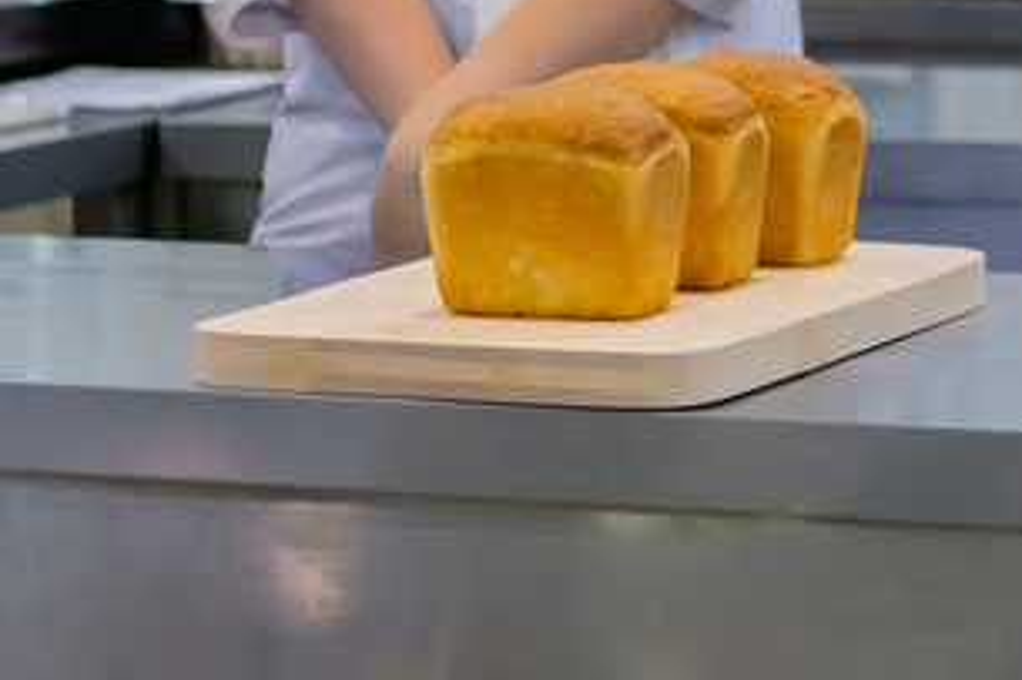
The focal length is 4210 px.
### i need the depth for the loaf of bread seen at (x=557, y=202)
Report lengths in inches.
79.0

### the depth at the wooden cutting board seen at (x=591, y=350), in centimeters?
194.0

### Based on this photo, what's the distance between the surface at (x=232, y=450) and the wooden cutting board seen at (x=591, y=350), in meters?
0.178

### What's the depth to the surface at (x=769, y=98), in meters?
2.167

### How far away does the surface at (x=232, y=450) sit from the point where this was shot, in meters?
1.969

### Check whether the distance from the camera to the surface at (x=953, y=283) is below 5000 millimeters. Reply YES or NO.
YES.

